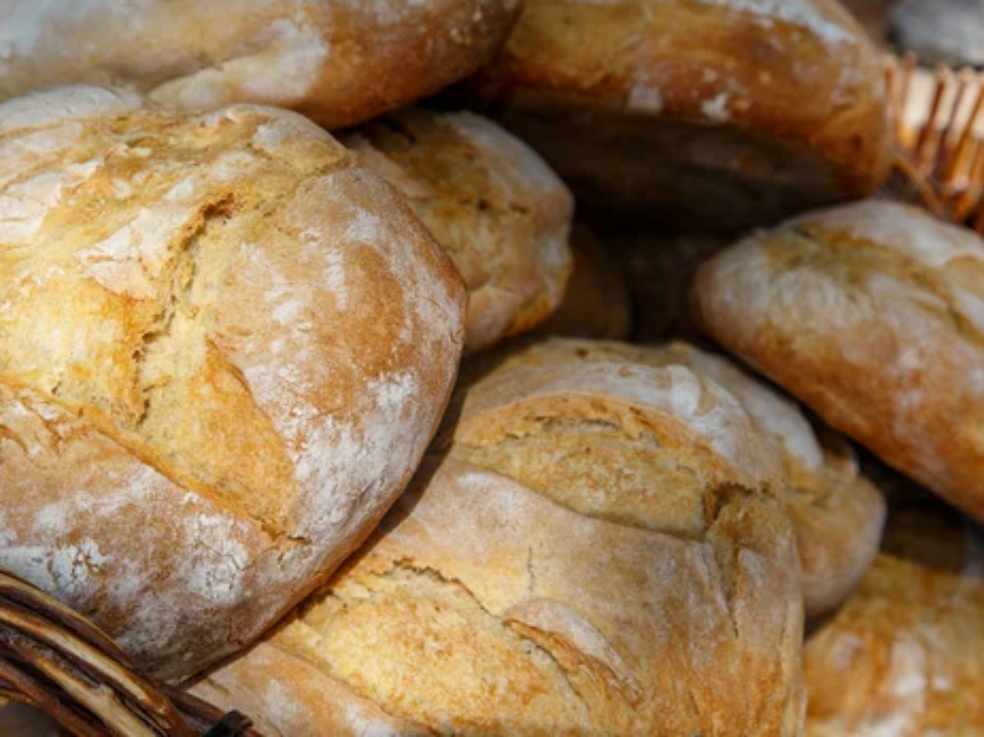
> How far away from the viewer does the round bread loaf located at column 683, row 75 sit?
The round bread loaf located at column 683, row 75 sits about 87.7 cm away.
